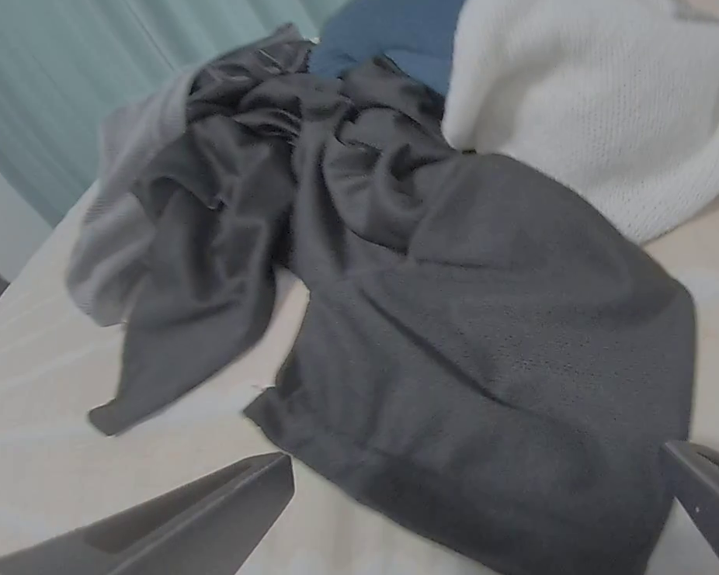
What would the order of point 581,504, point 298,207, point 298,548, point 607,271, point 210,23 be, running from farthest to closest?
point 210,23 > point 298,207 > point 298,548 > point 607,271 > point 581,504

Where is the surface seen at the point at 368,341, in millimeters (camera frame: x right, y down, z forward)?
(3, 20, 149)

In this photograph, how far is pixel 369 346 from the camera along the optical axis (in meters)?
0.148

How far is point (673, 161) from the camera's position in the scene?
10.8 cm

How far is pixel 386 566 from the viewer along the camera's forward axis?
0.355ft

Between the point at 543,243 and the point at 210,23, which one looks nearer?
the point at 543,243

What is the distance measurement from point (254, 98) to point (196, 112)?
4.8cm

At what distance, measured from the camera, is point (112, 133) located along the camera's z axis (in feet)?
1.046

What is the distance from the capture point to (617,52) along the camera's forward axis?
9.9cm

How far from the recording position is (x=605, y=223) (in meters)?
0.112

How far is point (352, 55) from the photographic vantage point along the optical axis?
0.830 feet

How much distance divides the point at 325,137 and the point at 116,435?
0.222m

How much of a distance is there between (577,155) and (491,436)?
9.8 centimetres

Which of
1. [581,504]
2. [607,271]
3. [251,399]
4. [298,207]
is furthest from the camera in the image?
[298,207]

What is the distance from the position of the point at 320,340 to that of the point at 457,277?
0.205 ft

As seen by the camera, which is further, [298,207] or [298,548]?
[298,207]

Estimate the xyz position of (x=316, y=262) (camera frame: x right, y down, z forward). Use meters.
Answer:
(-0.021, -0.012, 0.199)

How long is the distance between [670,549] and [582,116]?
13.2 cm

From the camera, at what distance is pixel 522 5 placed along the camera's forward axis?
0.103 m

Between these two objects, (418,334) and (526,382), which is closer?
(526,382)

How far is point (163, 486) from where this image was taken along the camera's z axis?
7.23 inches

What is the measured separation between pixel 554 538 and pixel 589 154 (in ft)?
0.393

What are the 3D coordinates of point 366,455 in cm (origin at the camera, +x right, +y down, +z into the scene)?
(0.1, 5.4, 12.6)
